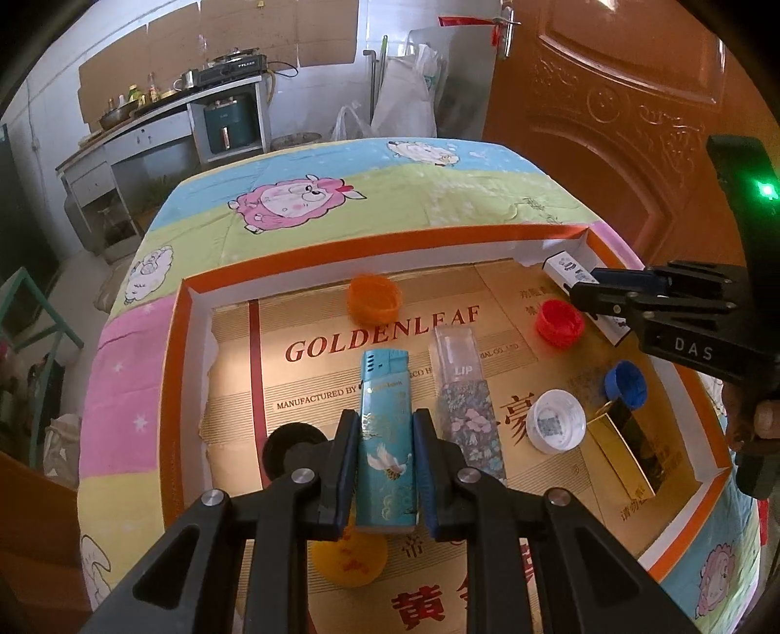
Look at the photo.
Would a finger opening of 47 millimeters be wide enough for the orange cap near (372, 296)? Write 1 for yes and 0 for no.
1
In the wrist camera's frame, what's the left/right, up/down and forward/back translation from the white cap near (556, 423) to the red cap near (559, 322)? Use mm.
25 right, 51 up and 39 forward
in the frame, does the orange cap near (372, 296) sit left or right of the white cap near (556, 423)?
left
